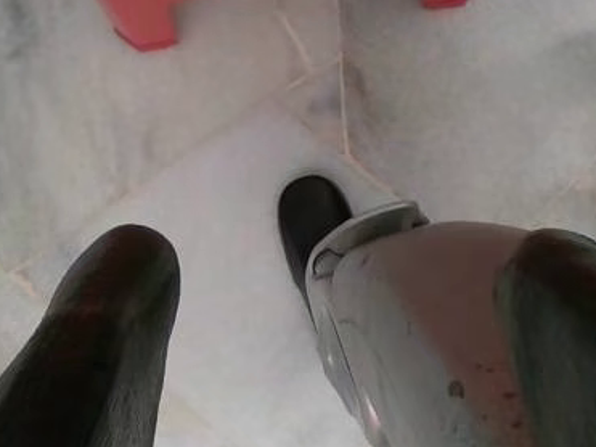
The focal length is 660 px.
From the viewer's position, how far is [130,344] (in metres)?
0.073

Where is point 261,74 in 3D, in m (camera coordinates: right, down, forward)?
(-0.035, -0.139, 0.614)

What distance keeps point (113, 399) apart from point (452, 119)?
58.4cm

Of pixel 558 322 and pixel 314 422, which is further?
pixel 314 422

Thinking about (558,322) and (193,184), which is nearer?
(558,322)

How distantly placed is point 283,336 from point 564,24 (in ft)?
1.294

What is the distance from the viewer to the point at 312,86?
0.614m

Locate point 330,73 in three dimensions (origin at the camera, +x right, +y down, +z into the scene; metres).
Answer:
(0.030, -0.140, 0.613)

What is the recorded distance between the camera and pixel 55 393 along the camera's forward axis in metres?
0.062

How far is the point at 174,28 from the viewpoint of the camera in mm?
613

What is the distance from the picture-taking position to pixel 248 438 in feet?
2.077

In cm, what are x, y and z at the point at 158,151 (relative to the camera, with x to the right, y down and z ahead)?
(-13.4, -6.8, 62.0)

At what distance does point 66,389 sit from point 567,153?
0.622 meters

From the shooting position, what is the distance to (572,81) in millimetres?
609

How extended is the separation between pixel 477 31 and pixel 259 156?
0.771 ft

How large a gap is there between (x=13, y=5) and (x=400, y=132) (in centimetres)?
38.8

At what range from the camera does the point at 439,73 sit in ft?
2.006

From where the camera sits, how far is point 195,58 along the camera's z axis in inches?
24.18

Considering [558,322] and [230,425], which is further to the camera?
[230,425]

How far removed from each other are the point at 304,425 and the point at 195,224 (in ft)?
0.734

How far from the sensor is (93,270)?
0.280 ft
